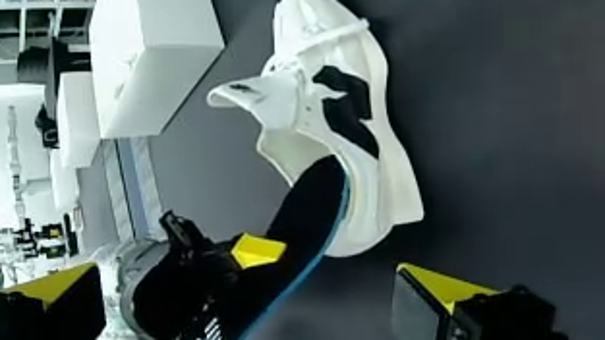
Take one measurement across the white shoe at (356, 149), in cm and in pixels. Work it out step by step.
True span ≈ 21.6 cm
Edges: (275, 46), (413, 221)
Apparent span = √((413 − 275)² + (221 − 46)²) = 223 px
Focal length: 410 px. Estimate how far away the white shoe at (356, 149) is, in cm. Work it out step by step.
Distance from the camera = focal length × true span ÷ apparent span = 410 × 21.6 ÷ 223 = 39.7 cm
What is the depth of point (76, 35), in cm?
452.8
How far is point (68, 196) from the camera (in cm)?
252.5
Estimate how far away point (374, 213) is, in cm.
33.5
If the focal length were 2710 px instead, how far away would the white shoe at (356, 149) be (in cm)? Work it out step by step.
Distance from the camera = focal length × true span ÷ apparent span = 2710 × 21.6 ÷ 223 = 262.5 cm
